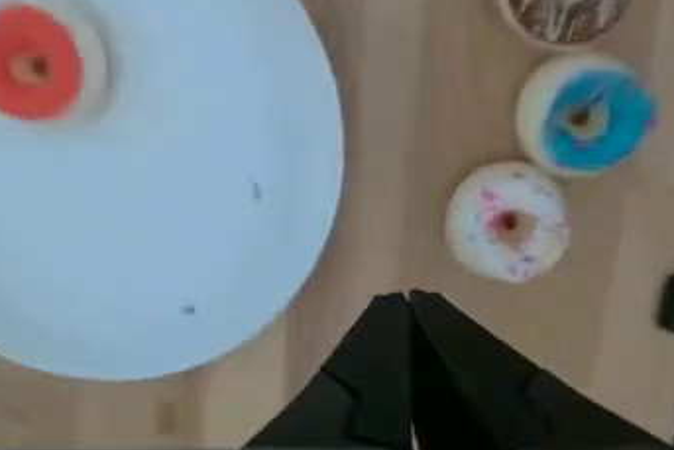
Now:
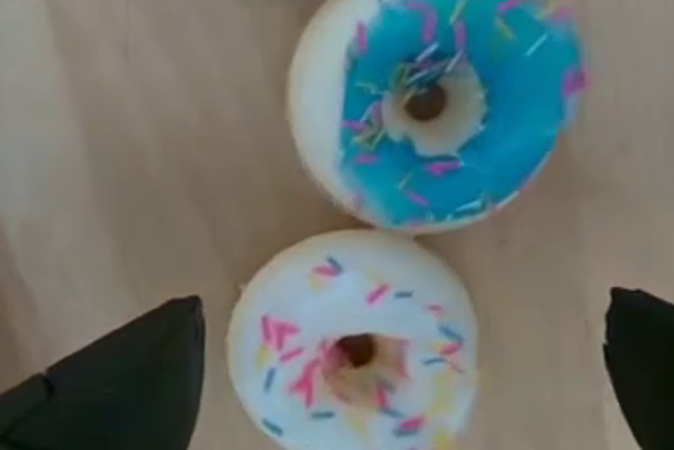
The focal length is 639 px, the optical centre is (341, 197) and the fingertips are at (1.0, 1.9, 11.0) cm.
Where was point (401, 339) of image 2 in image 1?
[537, 217]
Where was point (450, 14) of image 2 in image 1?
[608, 83]
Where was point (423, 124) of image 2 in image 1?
[577, 126]
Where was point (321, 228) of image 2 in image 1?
[511, 159]
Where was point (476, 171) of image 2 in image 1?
[597, 151]
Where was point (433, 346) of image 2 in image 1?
[554, 222]
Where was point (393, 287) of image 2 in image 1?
[545, 191]
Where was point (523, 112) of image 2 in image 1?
[624, 132]
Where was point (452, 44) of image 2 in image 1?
[603, 95]
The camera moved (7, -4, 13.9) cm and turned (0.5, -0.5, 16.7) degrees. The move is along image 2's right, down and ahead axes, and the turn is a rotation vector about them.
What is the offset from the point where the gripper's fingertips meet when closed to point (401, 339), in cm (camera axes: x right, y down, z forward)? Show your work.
Same point in image 1: (537, 217)
Lens distortion: small
Without the rotation = (537, 217) rotated by (-0.5, 0.5, -16.7) degrees = (541, 164)
Parallax in y = 164 - 339 = -175 px
Pixels from centre = 164 - 197 = -33 px
Depth = (focal length * move down - pixels from centre * move ahead) / parallax = (639 * (-4) - (-33) * 13.9) / (-175) = (-2556 - (-458.7)) / (-175) = -2097.3 / (-175) = 12.0 cm
Right of the camera = (x - centre x) * depth / focal length = (401 - 341) * 12.0 / 639 = 1.1 cm
Down from the camera = (y - centre y) * depth / focal length = (339 - 197) * 12.0 / 639 = 2.7 cm
From the fingertips = (right, down, depth) - fingertips = (1.1, 2.7, 12.0) - (1.0, 1.9, 11.0) = (0.1, 0.8, 1.0) cm
Would the fingertips close on that exact spot? maybe
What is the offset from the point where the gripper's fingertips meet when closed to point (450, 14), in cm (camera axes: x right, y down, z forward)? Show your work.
Same point in image 1: (608, 83)
Lens distortion: small
Without the rotation = (608, 83) rotated by (-0.5, 0.5, -16.7) degrees = (571, 16)
Parallax in x = 571 - 450 = 121 px
Pixels from centre = 571 - 341 = 230 px
Depth = (focal length * move right - pixels from centre * move ahead) / parallax = (639 * 7 - 230 * 13.9) / 121 = (4473 - 3197) / 121 = 1276 / 121 = 10.5 cm
Right of the camera = (x - centre x) * depth / focal length = (450 - 341) * 10.5 / 639 = 1.8 cm
Down from the camera = (y - centre y) * depth / focal length = (14 - 197) * 10.5 / 639 = -3.0 cm
From the fingertips = (right, down, depth) - fingertips = (1.8, -3.0, 10.5) - (1.0, 1.9, 11.0) = (0.8, -4.9, -0.5) cm
Would the fingertips close on that exact spot? no
